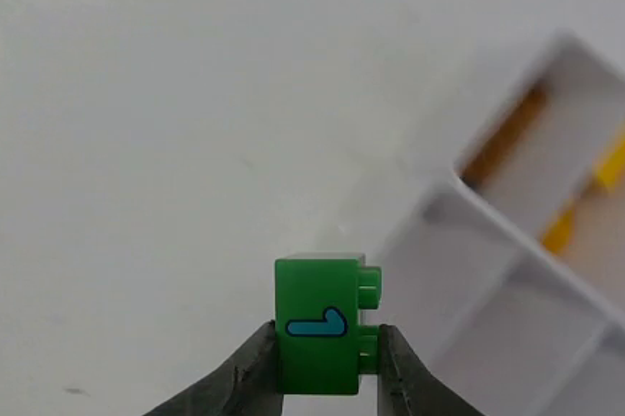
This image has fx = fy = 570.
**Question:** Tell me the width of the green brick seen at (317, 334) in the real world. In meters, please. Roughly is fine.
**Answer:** 0.02

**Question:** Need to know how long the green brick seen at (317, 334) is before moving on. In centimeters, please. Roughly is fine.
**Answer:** 3

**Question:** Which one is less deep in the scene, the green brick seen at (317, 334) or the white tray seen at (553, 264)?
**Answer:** green brick

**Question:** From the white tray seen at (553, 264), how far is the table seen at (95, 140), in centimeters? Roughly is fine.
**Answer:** 23

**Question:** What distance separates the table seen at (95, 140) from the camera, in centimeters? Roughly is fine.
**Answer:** 28

